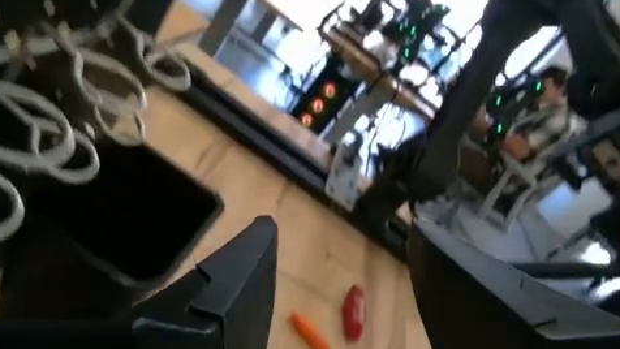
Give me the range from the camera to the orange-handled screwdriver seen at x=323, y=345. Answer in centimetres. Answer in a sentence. I'd say 42 cm.
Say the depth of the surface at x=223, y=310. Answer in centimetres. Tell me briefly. Somewhere near 6 cm.
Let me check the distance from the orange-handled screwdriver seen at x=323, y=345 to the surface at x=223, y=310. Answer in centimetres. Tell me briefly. Around 39 cm.
